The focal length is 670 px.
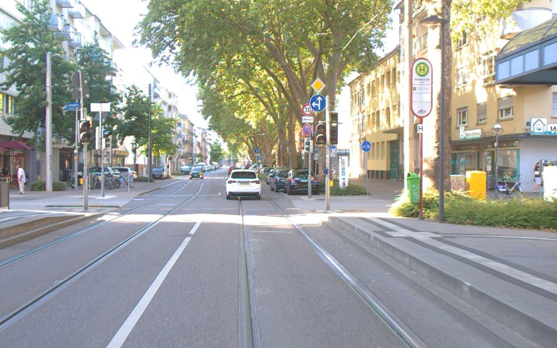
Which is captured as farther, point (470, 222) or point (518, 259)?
point (470, 222)

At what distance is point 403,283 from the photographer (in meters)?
9.03

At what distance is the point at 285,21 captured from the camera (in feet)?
109

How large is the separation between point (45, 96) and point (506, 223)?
30.9 meters

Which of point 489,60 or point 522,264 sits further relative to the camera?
point 489,60

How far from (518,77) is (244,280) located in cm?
439

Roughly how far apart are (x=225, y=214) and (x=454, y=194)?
7721 mm

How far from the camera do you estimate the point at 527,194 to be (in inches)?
642

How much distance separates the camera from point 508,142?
41380 mm

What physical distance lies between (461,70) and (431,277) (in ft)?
139

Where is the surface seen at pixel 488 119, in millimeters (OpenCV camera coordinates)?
(13561, -3370, 43555)

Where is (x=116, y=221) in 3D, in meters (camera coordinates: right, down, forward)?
(-4.74, 1.34, 19.44)

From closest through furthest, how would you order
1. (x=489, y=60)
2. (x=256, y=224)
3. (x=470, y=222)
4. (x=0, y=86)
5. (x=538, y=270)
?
(x=538, y=270) < (x=470, y=222) < (x=256, y=224) < (x=0, y=86) < (x=489, y=60)

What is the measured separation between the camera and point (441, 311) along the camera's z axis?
7.23 m

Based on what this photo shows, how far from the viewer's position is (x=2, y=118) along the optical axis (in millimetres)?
41269

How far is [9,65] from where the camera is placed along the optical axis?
151 feet

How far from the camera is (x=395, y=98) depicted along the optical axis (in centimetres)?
6760

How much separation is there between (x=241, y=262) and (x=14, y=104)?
40.8 m

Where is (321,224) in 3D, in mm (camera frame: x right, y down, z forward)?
(1144, 1301, 18024)

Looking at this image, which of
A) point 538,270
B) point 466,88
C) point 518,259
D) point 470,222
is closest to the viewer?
point 538,270

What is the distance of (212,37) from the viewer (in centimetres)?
3676

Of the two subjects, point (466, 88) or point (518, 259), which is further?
point (466, 88)

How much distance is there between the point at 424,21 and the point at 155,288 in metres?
9.72
